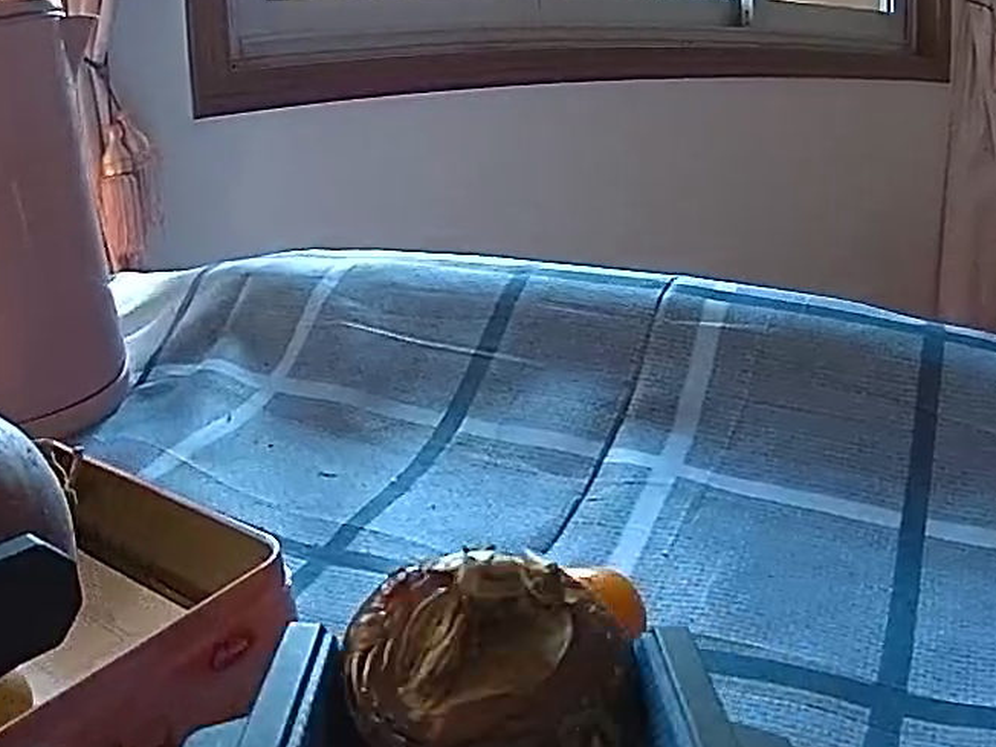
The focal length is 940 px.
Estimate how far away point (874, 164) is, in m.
1.995
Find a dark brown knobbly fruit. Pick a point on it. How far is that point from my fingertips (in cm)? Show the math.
Where the fingertips would meet: at (487, 666), depth ≈ 12.9 cm
Dark brown knobbly fruit: at (489, 682), depth ≈ 10.4 cm
Forward = object depth − fingertip depth = 10.4 − 12.9 = -2.5 cm
Right of the fingertips ≈ 0.0 cm
Down from the fingertips ≈ -0.5 cm
Straight-line distance = √(forward² + right² + down²) = √((-2.5)² + 0.0² + (-0.5)²) = 2.5 cm
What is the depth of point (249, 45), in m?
1.214
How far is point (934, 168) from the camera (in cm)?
213.7
